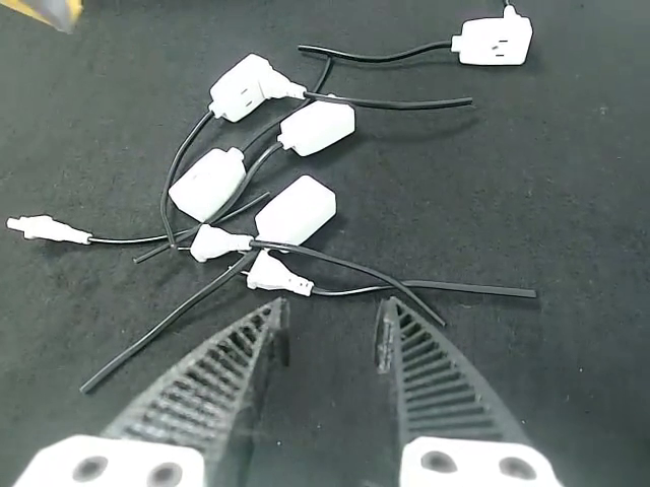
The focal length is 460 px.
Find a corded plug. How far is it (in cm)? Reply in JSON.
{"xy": [489, 41], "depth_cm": 34.9}
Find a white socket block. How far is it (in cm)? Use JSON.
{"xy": [204, 188], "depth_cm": 31.0}
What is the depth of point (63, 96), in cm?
39.8
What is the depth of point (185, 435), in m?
0.085
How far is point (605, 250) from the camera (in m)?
0.269
